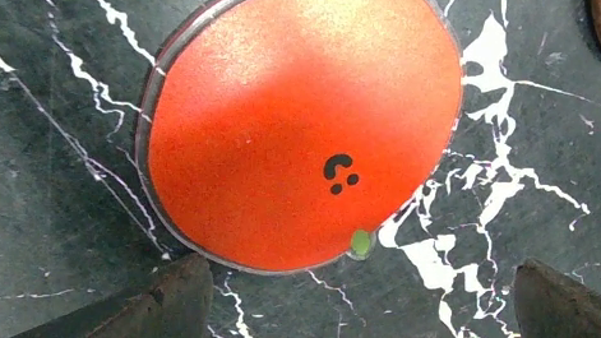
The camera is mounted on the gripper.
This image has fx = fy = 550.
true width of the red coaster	8.5 cm
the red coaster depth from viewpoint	13.4 cm
